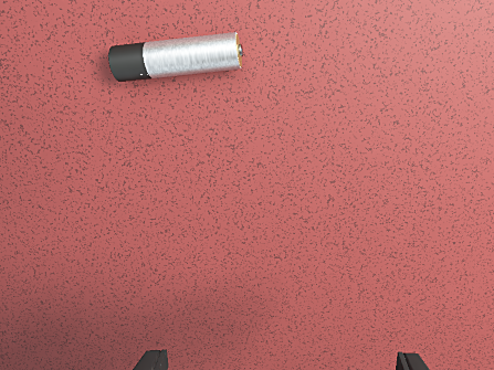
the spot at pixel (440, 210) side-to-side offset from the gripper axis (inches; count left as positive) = -3
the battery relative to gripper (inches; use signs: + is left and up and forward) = (2, 4, 2)
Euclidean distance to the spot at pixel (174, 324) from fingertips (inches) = 5
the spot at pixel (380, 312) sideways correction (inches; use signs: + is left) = -2
